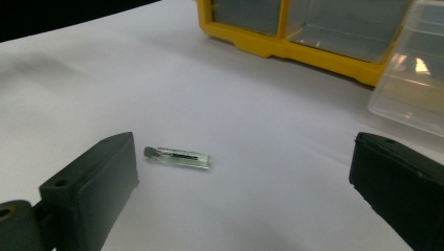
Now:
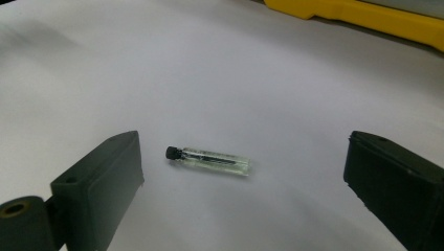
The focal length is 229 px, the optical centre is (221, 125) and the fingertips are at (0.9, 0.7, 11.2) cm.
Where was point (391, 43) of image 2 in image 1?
[328, 76]
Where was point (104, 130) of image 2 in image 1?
[96, 136]
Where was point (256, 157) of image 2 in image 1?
[215, 155]
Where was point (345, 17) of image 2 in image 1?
[293, 56]
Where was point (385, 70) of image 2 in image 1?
[322, 95]
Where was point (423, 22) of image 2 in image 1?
[345, 61]
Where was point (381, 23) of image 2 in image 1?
[319, 61]
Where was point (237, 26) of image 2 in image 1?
[211, 62]
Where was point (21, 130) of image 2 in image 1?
[21, 136]
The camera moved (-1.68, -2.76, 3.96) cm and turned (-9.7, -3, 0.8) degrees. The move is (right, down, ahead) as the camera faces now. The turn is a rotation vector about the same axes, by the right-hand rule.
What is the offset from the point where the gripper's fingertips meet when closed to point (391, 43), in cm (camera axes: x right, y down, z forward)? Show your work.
Match in image 1: (328, 76)
Lens distortion: small
Corrected for the turn = (328, 76) rotated by (9.7, 3, -0.8) degrees = (348, 30)
Shift in x = 348 − 391 = -43 px
Pixels from centre = 348 − 221 = 127 px
Depth = (focal length × move right − pixels from centre × move ahead) / shift = (229 × (-1.68) − 127 × 3.96) / (-43) = (-384.72 − 502.92) / (-43) = -887.64 / (-43) = 20.6 cm
Right of the camera ≈ 15.4 cm
Down from the camera ≈ -7.5 cm
Offset = (right, down, depth) − fingertips = (15.4, -7.5, 20.6) − (0.9, 0.7, 11.2) = (14.5, -8.2, 9.4) cm
Between the fingers? no
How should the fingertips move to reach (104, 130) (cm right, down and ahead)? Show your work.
Match in image 1: (96, 136)
Lens distortion: small
Corrected for the turn = (96, 136) rotated by (9.7, 3, -0.8) degrees = (110, 99)
Shift in y = 99 − 130 = -31 px
Pixels from centre = 99 − 125 = -26 px
Depth = (focal length × move down − pixels from centre × move ahead) / shift = (229 × (-2.76) − (-26) × 3.96) / (-31) = (-632.04 − (-102.96)) / (-31) = -529.08 / (-31) = 17.1 cm
Right of the camera = (x − centre x) × depth / focal length = (104 − 221) × 17.1 / 229 = -8.7 cm
Down from the camera = (y − centre y) × depth / focal length = (130 − 125) × 17.1 / 229 = 0.4 cm
Offset = (right, down, depth) − fingertips = (-8.7, 0.4, 17.1) − (0.9, 0.7, 11.2) = (-9.6, -0.3, 5.9) cm
Between the fingers? no
